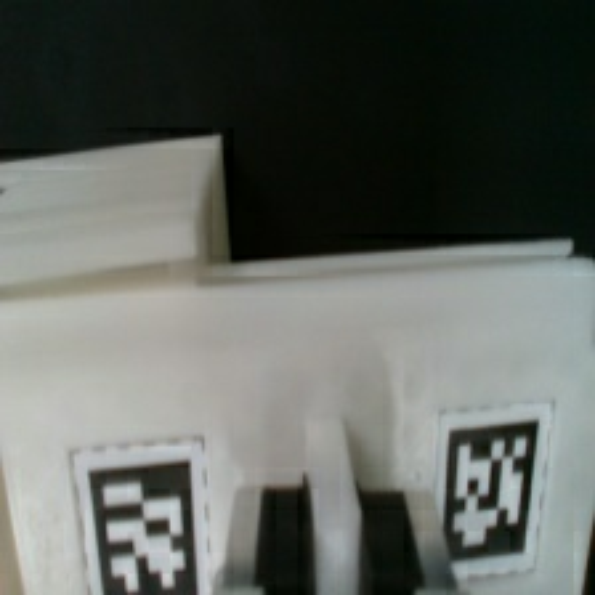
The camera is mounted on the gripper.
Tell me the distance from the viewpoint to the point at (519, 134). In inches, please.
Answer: 5.4
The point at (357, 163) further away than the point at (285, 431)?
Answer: yes
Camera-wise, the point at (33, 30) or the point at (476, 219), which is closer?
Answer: point at (33, 30)
